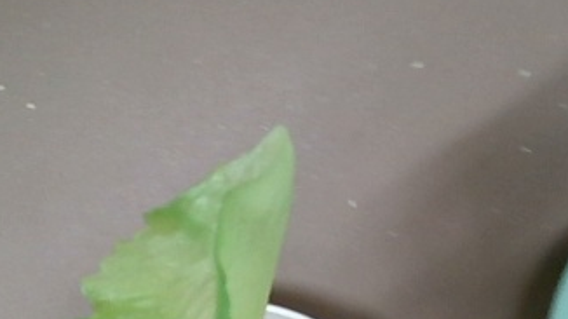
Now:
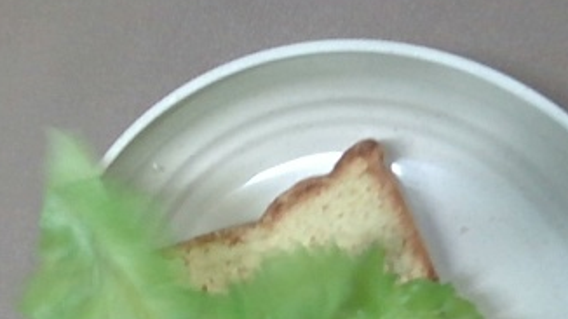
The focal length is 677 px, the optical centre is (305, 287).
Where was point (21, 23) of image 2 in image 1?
[19, 275]
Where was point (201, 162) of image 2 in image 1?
out of view
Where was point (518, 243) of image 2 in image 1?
out of view
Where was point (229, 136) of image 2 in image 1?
out of view
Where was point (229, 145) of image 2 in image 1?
out of view
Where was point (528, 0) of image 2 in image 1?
[319, 252]
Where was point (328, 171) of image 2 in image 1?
out of view
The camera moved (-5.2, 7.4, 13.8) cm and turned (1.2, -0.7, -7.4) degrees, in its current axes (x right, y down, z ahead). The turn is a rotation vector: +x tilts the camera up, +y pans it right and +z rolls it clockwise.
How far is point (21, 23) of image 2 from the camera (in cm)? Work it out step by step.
Same point in image 1: (19, 275)
Lens distortion: small
Without the rotation = (19, 275) rotated by (-1.2, 0.7, 7.4) degrees = (32, 253)
Parallax in y = 253 - 23 = 230 px
Pixels from centre = 253 - 287 = -34 px
Depth = (focal length * move down - pixels from centre * move ahead) / parallax = (677 * 7.4 - (-34) * 13.8) / 230 = (5009.8 - (-469.2)) / 230 = 5479 / 230 = 23.8 cm
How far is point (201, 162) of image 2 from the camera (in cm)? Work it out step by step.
Same point in image 1: out of view, so can't triangulate
Depth by eye ≈ 21.2 cm
